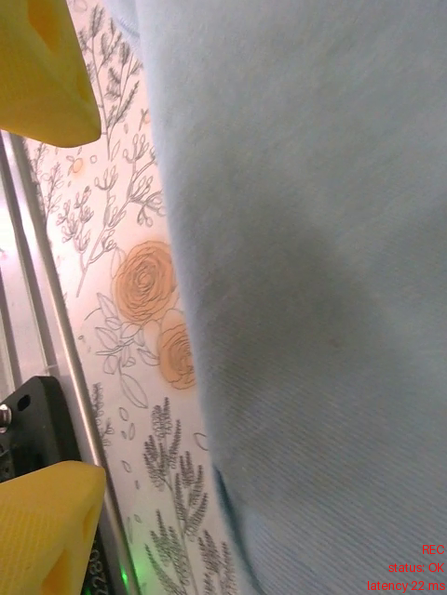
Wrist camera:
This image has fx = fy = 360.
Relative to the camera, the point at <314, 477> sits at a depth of 10.0 centimeters.
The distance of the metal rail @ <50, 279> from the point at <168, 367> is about 9.8 centimeters.
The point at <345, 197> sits 11.5 centimeters from the camera.
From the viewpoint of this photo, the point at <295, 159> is 11.8 centimeters away.
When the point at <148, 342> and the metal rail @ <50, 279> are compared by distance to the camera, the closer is the point at <148, 342>.
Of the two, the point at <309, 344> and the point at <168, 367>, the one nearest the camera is the point at <309, 344>.
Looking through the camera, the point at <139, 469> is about 14.9 centimeters away.
